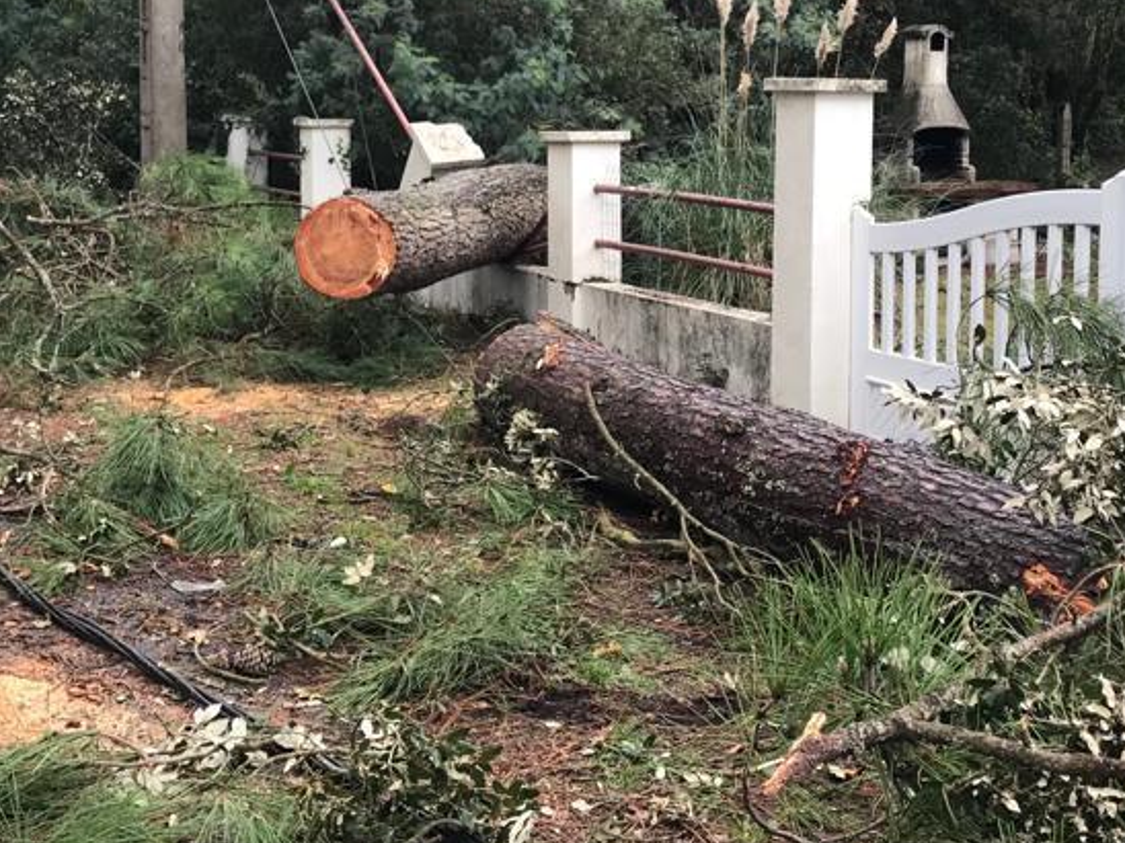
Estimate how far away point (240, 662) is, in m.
4.629
